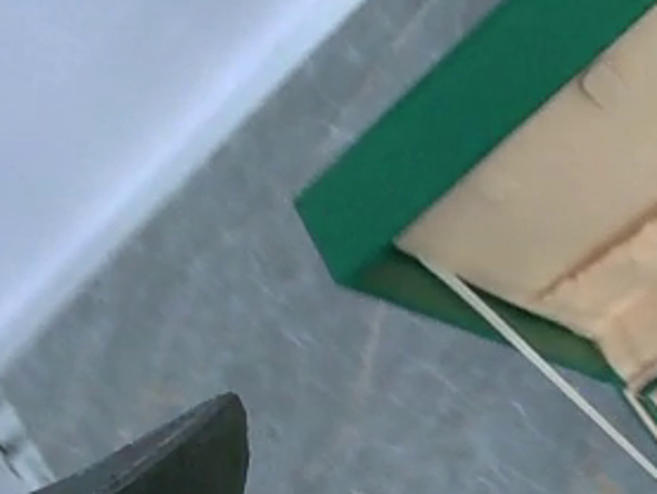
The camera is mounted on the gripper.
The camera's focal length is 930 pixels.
1. camera to the surface at 169,295 distance pls
[cm] A rough figure will do. Reply in plain English.
The depth of the surface at 169,295 is 53 cm.
2. Where along the depth axis is the surface at 501,55, counting from the camera? [cm] A rough figure will do. Reply in plain English.
The surface at 501,55 sits 21 cm from the camera.
3. Say the depth of the surface at 608,459. [cm] A rough figure will do. Reply in plain English.
The range from the camera to the surface at 608,459 is 40 cm.
4. how far the surface at 157,55 from the surface at 608,459
[cm] A rough figure will do. Reply in plain English.
The surface at 157,55 and the surface at 608,459 sit about 29 cm from each other.
5. From where this photo was taken, how far away is the surface at 221,129? [cm] A rough figure will do. Reply in plain English.
Looking through the camera, the surface at 221,129 is about 52 cm away.
6. How much greater is the camera distance to the surface at 157,55 than to the surface at 639,442? [cm] A rough figure will do. Reply in plain English.
The surface at 157,55 is more remote from the camera than the surface at 639,442 by 8 cm.
7. How much distance lies between the surface at 169,295 and the surface at 501,55, point to point? [cm] A rough figure will do. Reply in plain English.
The surface at 501,55 lies at a distance from the surface at 169,295 of about 35 cm.
8. How far off is the surface at 359,27 from whoever took this picture? [cm] A rough figure will do. Reply in plain English.
From the lens, the surface at 359,27 is about 48 cm away.
